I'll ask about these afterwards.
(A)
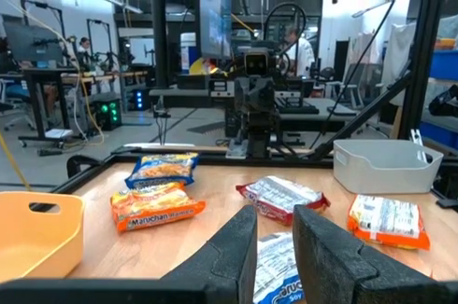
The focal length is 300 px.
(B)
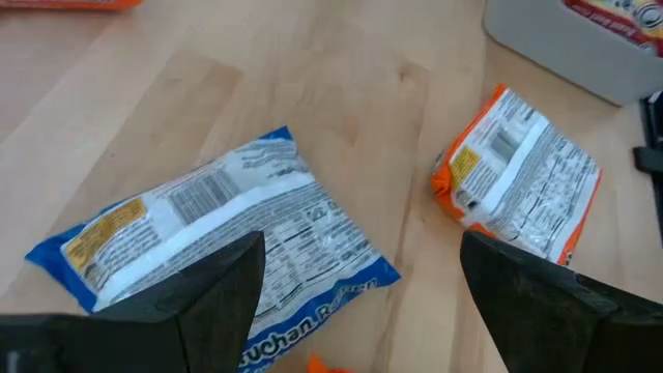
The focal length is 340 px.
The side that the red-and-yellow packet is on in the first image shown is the left.
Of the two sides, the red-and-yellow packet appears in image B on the right.
